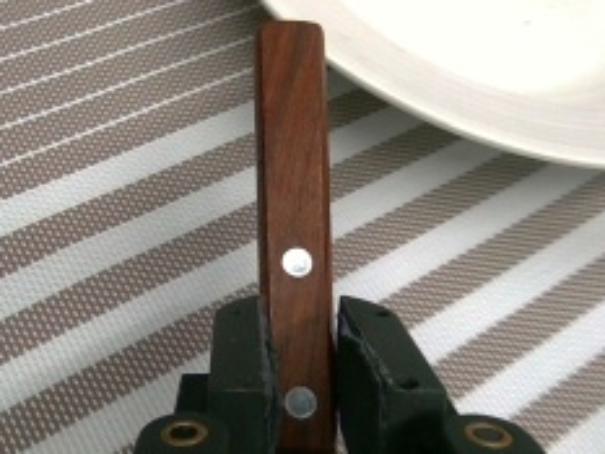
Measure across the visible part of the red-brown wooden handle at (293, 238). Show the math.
Physical size ≈ 1.2 cm
Opposite edges: (262, 239), (332, 237)
Apparent size = √((332 - 262)² + (239 - 237)²) = 70 px
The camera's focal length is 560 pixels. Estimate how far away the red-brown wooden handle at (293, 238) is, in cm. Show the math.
Depth = focal length · physical size / apparent size = 560 · 1.2 / 70 = 9.6 cm
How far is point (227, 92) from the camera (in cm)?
18.4
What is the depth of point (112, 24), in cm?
19.0
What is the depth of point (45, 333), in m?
0.146
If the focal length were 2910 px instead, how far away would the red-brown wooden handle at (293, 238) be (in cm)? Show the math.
Depth = focal length · physical size / apparent size = 2910 · 1.2 / 70 = 49.9 cm
